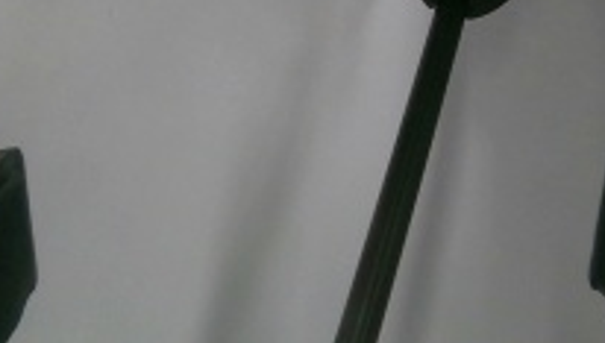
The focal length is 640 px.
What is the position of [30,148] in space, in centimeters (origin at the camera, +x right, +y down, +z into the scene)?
(-8.4, -0.7, 19.0)

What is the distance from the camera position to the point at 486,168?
191mm

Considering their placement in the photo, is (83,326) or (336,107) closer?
(83,326)

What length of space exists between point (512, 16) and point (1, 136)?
0.548 ft

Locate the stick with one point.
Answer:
[397, 194]

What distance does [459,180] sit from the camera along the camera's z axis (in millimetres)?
190

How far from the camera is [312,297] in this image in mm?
178

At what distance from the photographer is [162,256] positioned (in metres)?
0.180

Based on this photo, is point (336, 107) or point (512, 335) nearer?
point (512, 335)

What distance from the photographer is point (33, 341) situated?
0.562ft

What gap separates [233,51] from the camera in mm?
202

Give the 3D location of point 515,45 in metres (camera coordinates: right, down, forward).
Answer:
(0.067, -0.040, 0.205)

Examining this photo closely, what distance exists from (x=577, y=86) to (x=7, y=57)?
0.181 m

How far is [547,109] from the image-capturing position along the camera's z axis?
198 mm

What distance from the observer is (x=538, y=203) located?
18.8 centimetres

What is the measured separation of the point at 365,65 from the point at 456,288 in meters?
0.072

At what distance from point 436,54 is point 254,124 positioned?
0.214 feet

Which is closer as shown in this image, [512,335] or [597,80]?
[512,335]
